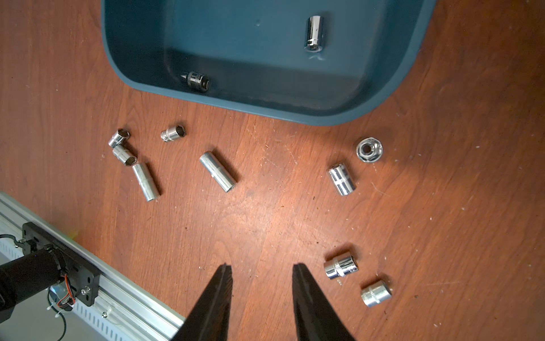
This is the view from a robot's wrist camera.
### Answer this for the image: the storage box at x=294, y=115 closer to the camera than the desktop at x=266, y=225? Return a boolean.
true

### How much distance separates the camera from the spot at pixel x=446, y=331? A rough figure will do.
176 millimeters

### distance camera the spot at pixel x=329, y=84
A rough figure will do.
173 millimeters

